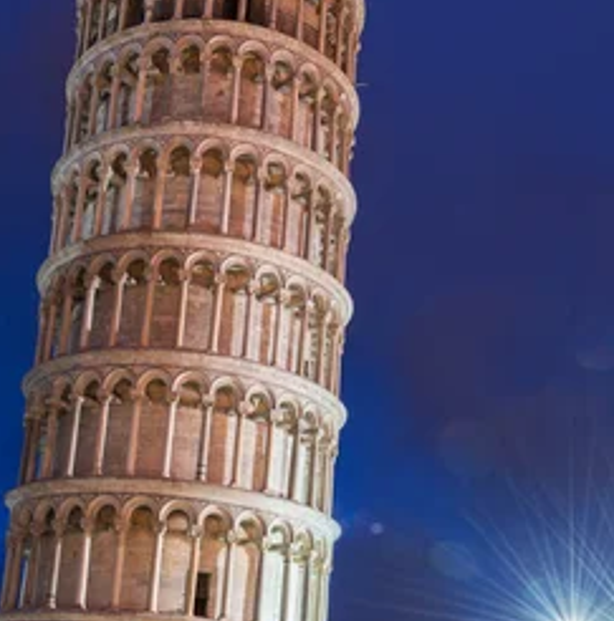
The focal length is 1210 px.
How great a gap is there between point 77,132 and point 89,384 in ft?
37.8

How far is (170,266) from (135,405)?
521 cm

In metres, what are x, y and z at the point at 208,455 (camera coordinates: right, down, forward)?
(-3.32, 4.87, 40.36)

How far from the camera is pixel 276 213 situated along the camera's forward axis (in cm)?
4489

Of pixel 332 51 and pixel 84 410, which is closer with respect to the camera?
pixel 84 410

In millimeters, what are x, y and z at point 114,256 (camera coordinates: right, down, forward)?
(-6792, -1914, 42551)

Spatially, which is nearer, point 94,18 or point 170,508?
point 170,508

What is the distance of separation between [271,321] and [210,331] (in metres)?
2.57

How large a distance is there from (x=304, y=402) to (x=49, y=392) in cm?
900

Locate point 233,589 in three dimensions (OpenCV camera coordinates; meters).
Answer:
(-2.40, 9.11, 39.06)

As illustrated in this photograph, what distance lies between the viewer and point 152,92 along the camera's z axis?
4528 centimetres

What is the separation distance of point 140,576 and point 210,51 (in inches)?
764

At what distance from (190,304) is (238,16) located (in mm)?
11882

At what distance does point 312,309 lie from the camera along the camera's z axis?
44.7 meters

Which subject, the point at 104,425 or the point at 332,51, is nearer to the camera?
the point at 104,425

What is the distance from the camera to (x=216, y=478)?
40.3m

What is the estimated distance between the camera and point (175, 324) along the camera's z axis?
41.6m

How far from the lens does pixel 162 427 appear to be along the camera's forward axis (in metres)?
40.3

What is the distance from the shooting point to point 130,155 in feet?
144

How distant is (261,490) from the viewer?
40.6m

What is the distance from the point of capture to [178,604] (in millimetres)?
38277
